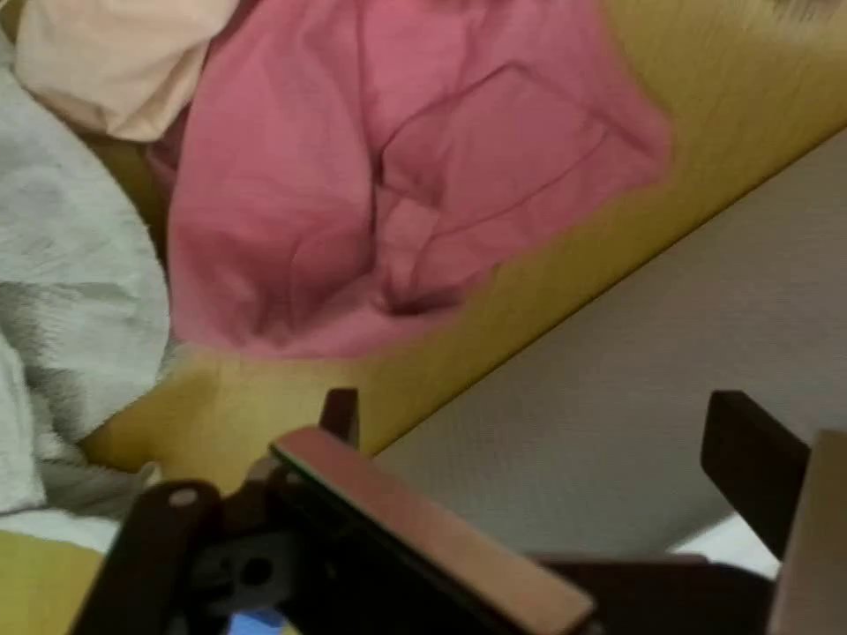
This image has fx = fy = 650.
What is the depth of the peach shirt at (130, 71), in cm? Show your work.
Physical span: about 6.9 cm
Edges: (15, 71), (199, 71)
Span in the image = 199 - 15 = 184 px
Depth = focal length * physical span / span in the image = 650 * 6.9 / 184 = 24.4 cm
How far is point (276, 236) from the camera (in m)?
0.287
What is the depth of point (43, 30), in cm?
23.9
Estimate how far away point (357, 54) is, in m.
0.262
